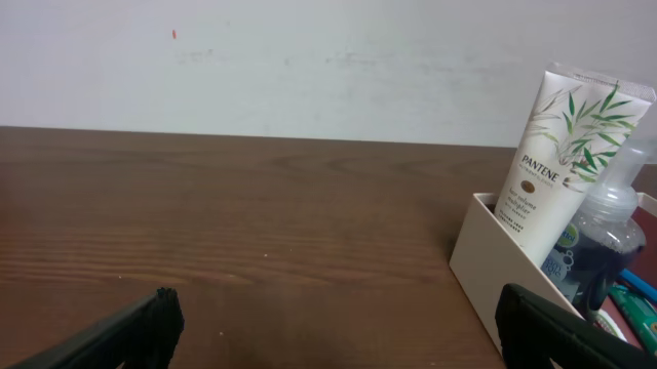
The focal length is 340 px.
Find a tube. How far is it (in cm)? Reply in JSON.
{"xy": [589, 109], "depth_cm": 22.1}
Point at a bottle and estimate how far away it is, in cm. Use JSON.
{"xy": [601, 242], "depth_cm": 26.0}
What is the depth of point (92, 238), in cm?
34.8
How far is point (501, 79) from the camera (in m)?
0.583
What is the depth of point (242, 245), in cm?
35.8
